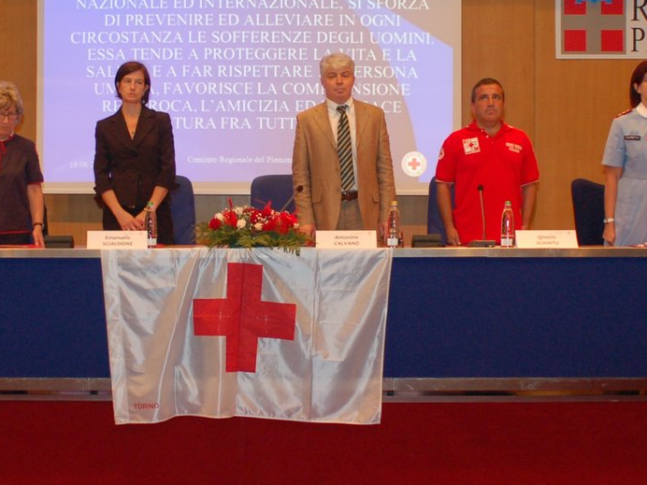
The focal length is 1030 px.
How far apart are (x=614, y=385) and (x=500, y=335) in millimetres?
449

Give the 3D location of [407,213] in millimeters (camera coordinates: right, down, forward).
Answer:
(517, -185, 6518)

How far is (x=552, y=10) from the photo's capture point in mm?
6562

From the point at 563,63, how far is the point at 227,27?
2.13 meters

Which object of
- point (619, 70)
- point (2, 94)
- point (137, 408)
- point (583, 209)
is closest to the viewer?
point (137, 408)

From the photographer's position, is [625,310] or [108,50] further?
[108,50]

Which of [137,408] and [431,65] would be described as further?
[431,65]

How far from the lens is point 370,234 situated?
3.87 meters

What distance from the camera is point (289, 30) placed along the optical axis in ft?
20.6

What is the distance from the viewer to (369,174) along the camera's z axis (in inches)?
185

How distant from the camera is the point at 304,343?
367cm

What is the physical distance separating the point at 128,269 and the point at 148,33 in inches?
113

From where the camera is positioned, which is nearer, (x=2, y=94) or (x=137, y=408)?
(x=137, y=408)

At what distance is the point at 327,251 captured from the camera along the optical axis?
367 centimetres

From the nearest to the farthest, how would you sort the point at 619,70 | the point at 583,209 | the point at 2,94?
the point at 2,94 < the point at 583,209 < the point at 619,70

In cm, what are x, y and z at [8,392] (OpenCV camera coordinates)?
(-116, 56, 373)

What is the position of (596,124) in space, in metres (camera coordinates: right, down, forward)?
(1.71, -0.75, 6.65)

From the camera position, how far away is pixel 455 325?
378cm

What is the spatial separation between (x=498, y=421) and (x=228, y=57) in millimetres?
3205

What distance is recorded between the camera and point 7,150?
473 cm

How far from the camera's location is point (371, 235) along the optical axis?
3.87 metres

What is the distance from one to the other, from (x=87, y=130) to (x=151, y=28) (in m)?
0.73

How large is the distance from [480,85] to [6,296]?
242 cm
